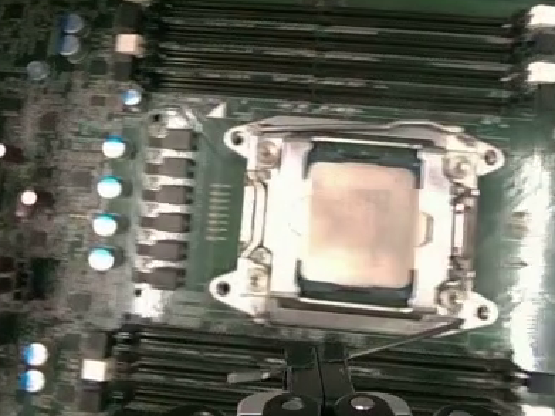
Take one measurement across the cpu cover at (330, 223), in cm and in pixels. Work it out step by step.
Physical size ~ 8.3 cm
Opposite edges: (242, 220), (473, 230)
Size in the image = sqrt((473 - 242)**2 + (230 - 220)**2) = 231 px
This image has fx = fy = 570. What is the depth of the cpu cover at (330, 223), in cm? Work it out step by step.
Distance = focal length * physical size / size in the image = 570 * 8.3 / 231 = 20.5 cm
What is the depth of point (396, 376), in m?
0.198
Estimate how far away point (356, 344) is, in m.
0.200
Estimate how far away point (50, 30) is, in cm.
22.3
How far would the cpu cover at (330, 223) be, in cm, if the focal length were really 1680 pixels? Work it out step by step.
Distance = focal length * physical size / size in the image = 1680 * 8.3 / 231 = 60.4 cm
